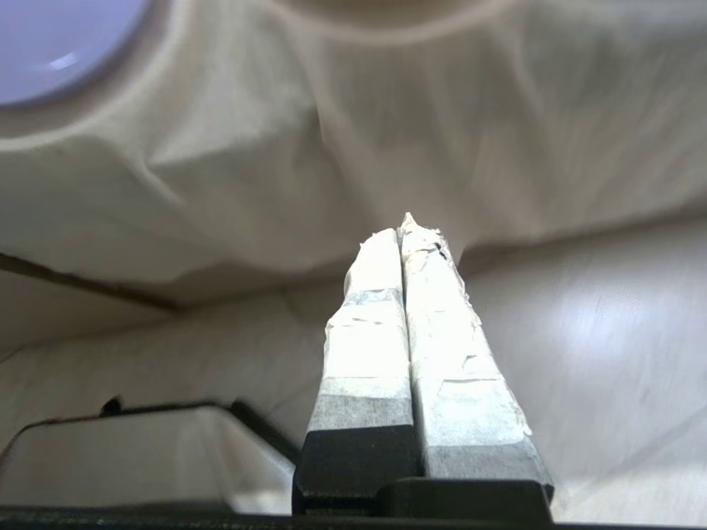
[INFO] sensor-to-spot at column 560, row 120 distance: 33.4 cm
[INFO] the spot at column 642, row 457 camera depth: 63.7 cm
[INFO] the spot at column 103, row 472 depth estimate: 50.6 cm
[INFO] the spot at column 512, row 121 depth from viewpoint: 32.9 cm
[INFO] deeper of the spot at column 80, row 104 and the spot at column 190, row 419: The spot at column 190, row 419
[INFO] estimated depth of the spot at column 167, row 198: 35.0 cm
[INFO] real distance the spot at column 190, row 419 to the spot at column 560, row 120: 45.0 cm
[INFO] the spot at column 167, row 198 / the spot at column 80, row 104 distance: 8.0 cm
